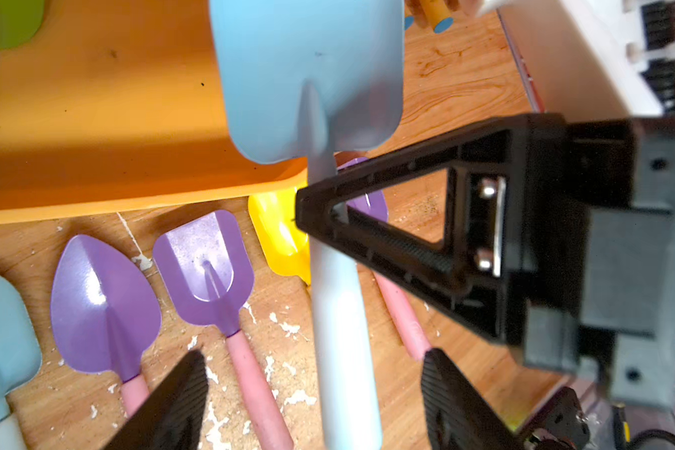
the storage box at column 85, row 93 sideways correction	Left 0.19m.
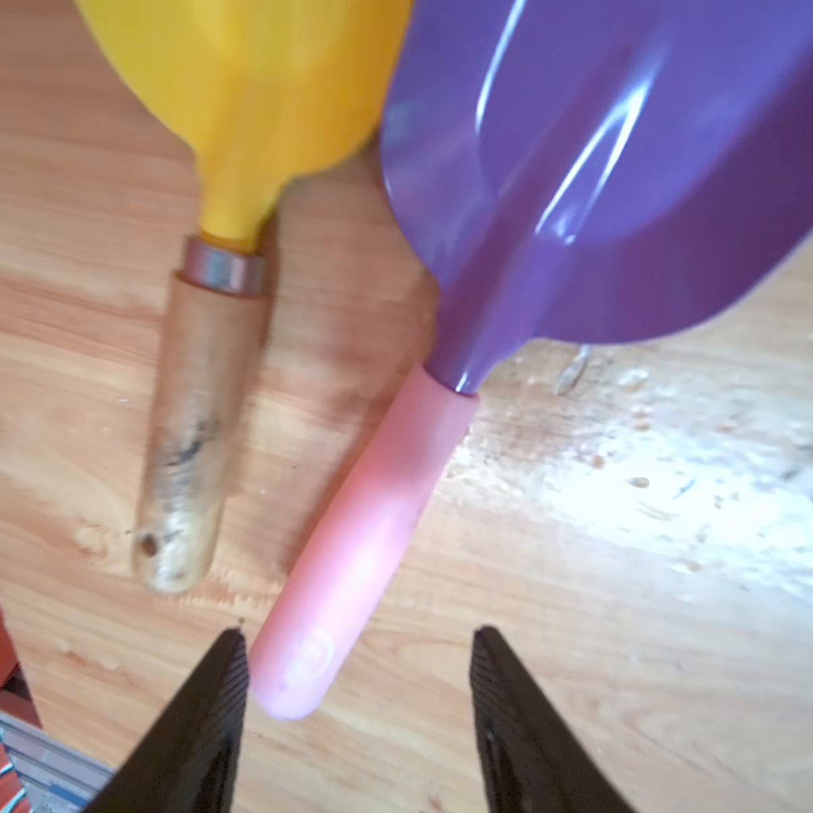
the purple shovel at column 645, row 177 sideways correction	Right 0.05m.
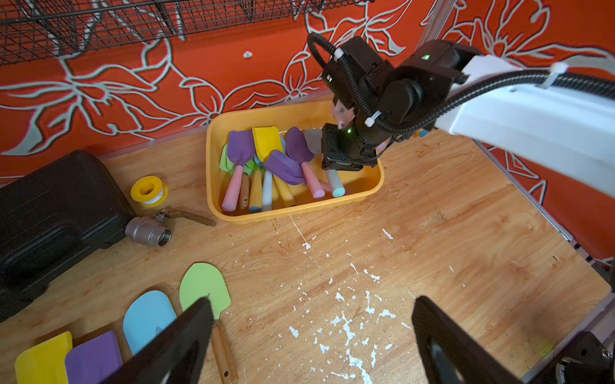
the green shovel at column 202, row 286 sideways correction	Left 0.19m.
